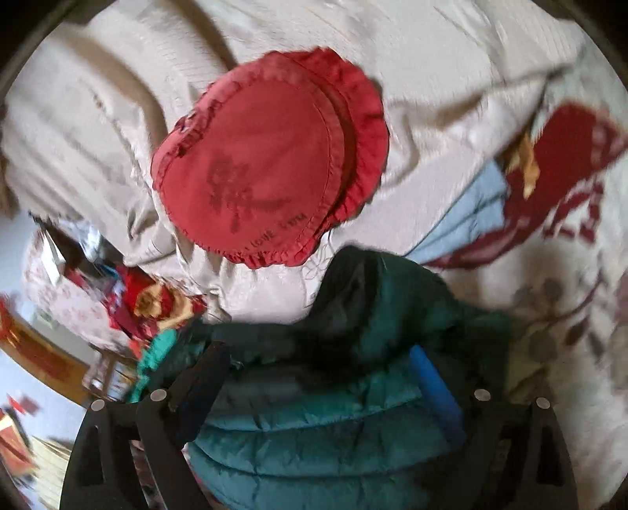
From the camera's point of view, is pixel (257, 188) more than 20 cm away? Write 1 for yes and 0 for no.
1
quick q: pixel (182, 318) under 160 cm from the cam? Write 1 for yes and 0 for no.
1
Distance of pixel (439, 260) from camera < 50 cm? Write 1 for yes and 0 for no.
1
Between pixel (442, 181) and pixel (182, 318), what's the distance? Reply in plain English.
~82.8 cm
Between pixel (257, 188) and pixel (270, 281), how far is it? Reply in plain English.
It comes to 19.7 cm.
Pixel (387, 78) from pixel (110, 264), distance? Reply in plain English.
Roughly 152.4 cm.
